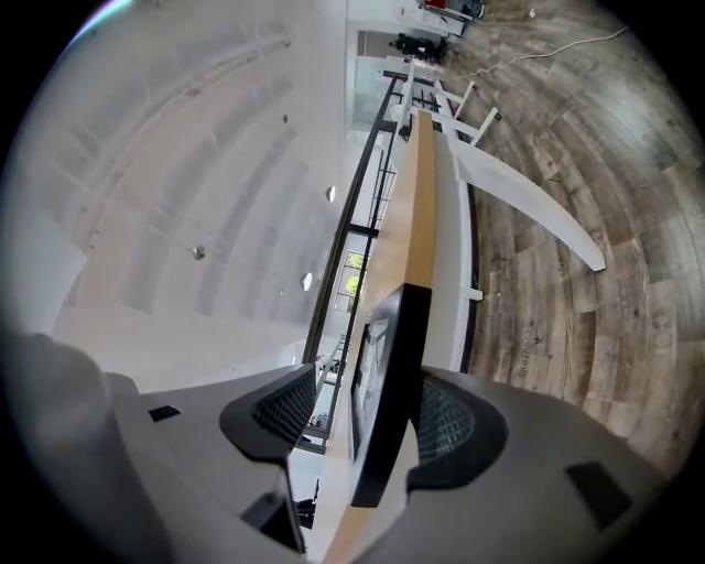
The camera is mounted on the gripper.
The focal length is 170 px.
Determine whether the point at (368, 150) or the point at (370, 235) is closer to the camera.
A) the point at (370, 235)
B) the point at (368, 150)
A) the point at (370, 235)
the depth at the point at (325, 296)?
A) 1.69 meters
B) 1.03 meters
B) 1.03 meters
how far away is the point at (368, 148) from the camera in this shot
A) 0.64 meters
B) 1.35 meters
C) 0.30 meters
B) 1.35 meters
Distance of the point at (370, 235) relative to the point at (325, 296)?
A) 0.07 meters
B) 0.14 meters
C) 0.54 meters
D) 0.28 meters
C) 0.54 meters
